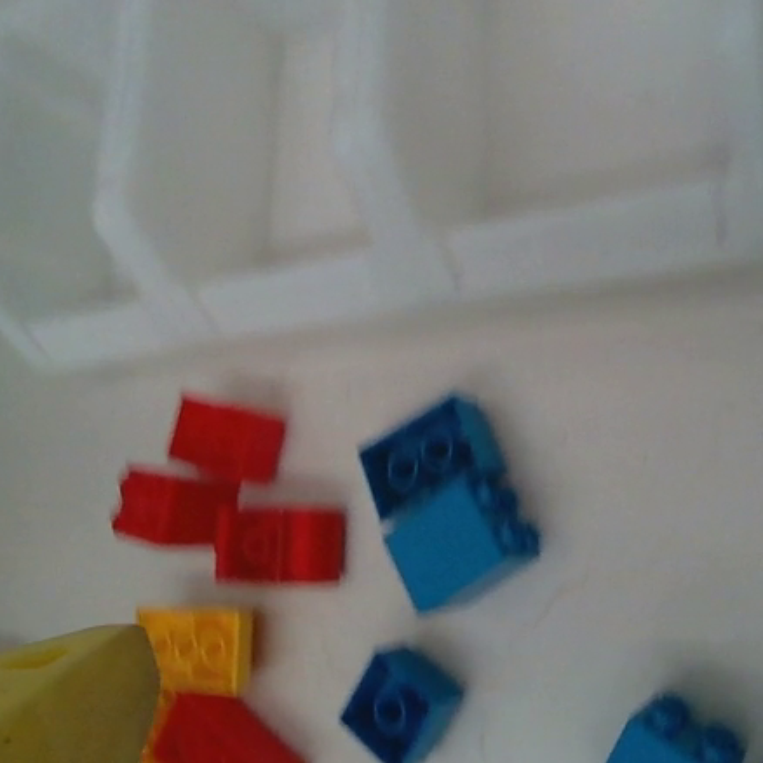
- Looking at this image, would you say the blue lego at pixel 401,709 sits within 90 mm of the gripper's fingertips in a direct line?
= nope
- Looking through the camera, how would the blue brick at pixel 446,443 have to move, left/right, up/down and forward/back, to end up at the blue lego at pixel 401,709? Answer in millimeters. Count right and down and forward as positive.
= (-16, 95, -9)
